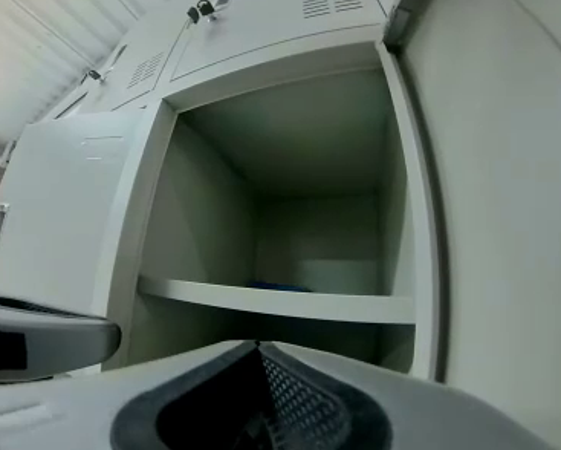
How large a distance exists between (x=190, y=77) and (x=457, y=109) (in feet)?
0.881

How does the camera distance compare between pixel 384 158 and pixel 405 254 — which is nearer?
pixel 405 254

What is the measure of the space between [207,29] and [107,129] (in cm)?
20.2

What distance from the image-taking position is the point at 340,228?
52.8cm

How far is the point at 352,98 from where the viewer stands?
0.252 m

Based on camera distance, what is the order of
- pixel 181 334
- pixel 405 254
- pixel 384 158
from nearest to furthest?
pixel 405 254 < pixel 181 334 < pixel 384 158

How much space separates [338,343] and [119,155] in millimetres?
513

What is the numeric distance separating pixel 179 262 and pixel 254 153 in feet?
0.700

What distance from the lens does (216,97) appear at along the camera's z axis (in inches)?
9.46

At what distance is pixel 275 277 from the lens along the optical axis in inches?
21.28

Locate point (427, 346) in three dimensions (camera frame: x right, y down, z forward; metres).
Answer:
(0.075, 0.061, 0.099)

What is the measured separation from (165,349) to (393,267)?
33.4cm

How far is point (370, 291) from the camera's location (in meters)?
0.469

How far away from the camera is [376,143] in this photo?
334 mm

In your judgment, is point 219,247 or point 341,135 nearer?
point 341,135

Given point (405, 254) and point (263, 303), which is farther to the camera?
point (405, 254)

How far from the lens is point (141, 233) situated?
8.35 inches

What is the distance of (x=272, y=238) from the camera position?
1.872 ft

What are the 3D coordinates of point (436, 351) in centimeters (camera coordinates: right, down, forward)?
(8.1, 6.4, 9.8)

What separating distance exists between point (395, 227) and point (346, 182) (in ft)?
0.638

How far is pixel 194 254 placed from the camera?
0.342 m

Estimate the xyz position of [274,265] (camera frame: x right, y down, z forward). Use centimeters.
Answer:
(-1.4, 9.8, 55.0)

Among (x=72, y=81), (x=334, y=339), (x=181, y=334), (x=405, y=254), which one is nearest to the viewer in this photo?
(x=405, y=254)
